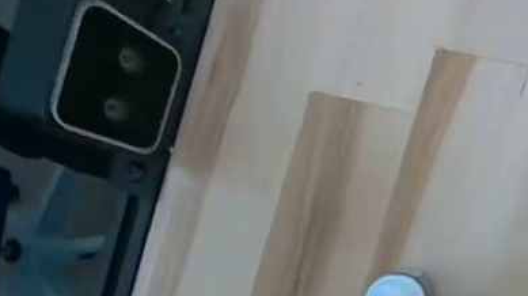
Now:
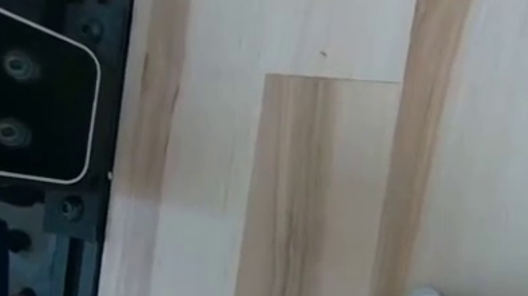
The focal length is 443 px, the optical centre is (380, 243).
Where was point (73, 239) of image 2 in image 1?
[132, 195]
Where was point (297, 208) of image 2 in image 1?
[322, 197]
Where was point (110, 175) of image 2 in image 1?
[171, 150]
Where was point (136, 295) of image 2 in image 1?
[179, 248]
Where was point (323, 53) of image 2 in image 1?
[358, 83]
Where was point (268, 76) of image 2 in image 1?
[312, 93]
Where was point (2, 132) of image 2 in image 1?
[107, 107]
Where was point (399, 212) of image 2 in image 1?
[400, 211]
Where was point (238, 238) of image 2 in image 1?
[270, 214]
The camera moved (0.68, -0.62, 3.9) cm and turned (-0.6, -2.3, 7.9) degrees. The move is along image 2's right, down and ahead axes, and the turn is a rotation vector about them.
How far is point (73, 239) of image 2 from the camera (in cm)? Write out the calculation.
Same point in image 1: (132, 195)
Lens distortion: small
With the camera's turn undone = (132, 195) rotated by (0.6, 2.3, -7.9) degrees = (150, 224)
Disparity in x = 150 - 73 = 77 px
Pixels from centre = 150 - 380 = -230 px
Depth = (focal length * move right - pixels from centre * move ahead) / disparity = (443 * 0.68 - (-230) * 3.9) / 77 = (301.24 - (-897)) / 77 = 1198.24 / 77 = 15.6 cm
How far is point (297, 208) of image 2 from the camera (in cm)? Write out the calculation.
Same point in image 1: (322, 197)
Lens distortion: small
With the camera's turn undone = (322, 197) rotated by (0.6, 2.3, -7.9) degrees = (334, 200)
Disparity in x = 334 - 297 = 37 px
Pixels from centre = 334 - 380 = -46 px
Depth = (focal length * move right - pixels from centre * move ahead) / disparity = (443 * 0.68 - (-46) * 3.9) / 37 = (301.24 - (-179.4)) / 37 = 480.64 / 37 = 13.0 cm
